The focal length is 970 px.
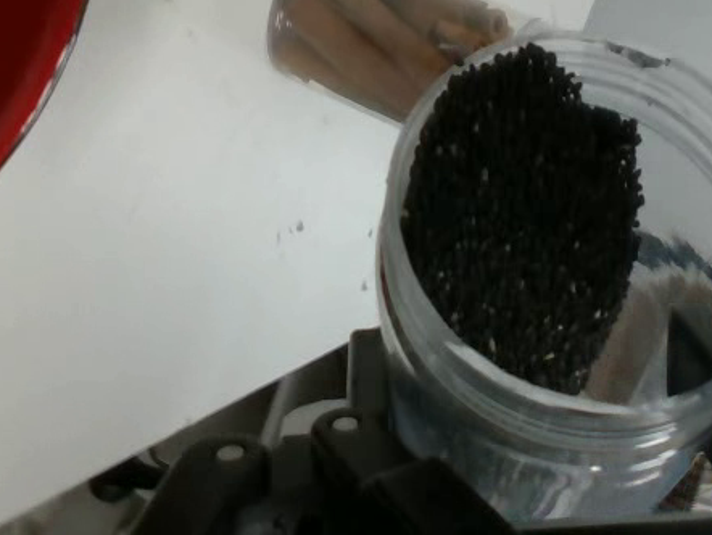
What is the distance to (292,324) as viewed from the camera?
1.859 feet

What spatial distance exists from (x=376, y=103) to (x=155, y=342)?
14.8 centimetres

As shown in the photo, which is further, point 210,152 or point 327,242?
point 327,242

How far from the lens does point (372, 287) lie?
65.7cm

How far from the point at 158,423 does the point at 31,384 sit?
106mm

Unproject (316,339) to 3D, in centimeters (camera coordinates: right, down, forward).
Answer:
(-2.5, 4.5, 61.0)

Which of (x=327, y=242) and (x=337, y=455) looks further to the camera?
(x=327, y=242)

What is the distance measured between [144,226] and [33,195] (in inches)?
2.62

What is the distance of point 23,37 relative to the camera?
22.8cm

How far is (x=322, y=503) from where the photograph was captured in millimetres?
140

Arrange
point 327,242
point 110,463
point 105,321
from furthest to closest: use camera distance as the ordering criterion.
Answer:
point 327,242, point 110,463, point 105,321

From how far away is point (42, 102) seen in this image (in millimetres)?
233

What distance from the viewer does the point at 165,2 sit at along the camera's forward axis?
1.147 feet

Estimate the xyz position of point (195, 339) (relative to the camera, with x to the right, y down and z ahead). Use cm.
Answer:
(-7.8, 3.5, 47.5)

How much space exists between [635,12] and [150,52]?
2.137 ft

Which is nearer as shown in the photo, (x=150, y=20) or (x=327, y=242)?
(x=150, y=20)

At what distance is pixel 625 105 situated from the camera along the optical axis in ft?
0.637

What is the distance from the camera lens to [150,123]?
373 millimetres

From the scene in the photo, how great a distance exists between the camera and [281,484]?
139 millimetres

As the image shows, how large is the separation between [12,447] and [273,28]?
199 mm

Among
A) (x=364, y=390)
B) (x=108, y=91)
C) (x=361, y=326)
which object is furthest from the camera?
(x=361, y=326)

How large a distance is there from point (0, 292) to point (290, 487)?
23.6 cm

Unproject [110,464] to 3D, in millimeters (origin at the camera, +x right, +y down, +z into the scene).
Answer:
(-113, 91, 457)
